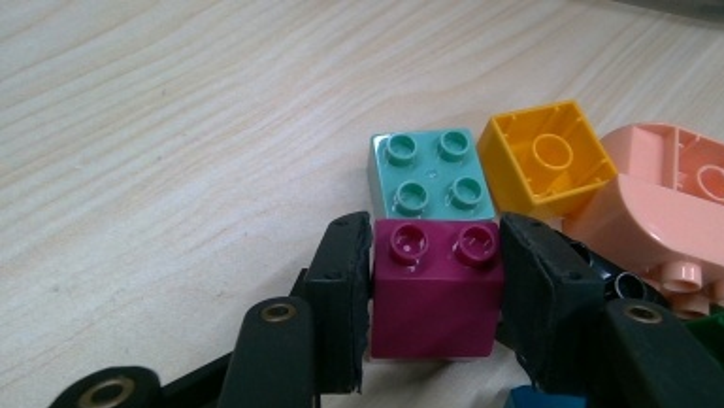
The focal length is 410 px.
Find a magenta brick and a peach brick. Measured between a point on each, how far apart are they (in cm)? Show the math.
Magenta brick: pixel (434, 288), depth ≈ 8.4 cm
Peach brick: pixel (692, 214), depth ≈ 11.0 cm
Gap across the image ≈ 7.5 cm
Depth gap = 11.0 - 8.4 = 2.6 cm
Straight-line distance = sqrt(gap across the image^2 + depth gap^2) = sqrt(7.5^2 + 2.6^2) = 7.9 cm
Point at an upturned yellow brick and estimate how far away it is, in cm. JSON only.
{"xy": [545, 159], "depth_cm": 13.0}
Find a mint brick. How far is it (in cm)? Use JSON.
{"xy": [430, 174], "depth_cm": 11.9}
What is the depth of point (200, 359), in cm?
11.0
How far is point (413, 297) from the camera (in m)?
0.085
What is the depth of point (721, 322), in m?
0.107
